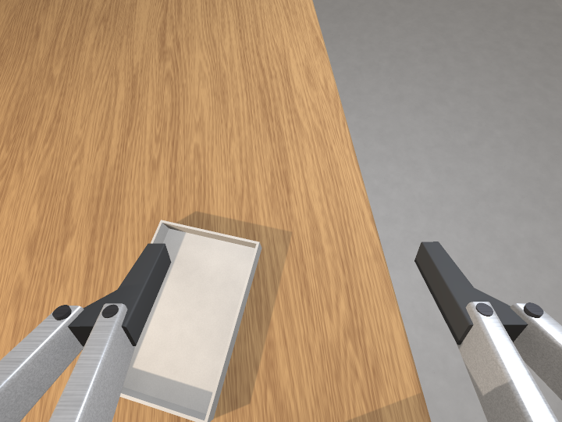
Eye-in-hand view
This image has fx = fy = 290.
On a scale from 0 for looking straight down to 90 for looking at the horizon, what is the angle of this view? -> 24 degrees
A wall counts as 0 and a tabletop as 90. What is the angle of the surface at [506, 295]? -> 90 degrees
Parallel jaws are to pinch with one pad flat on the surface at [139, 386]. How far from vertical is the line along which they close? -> 1 degree
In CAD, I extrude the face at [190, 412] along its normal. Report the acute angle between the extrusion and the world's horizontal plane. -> 3 degrees
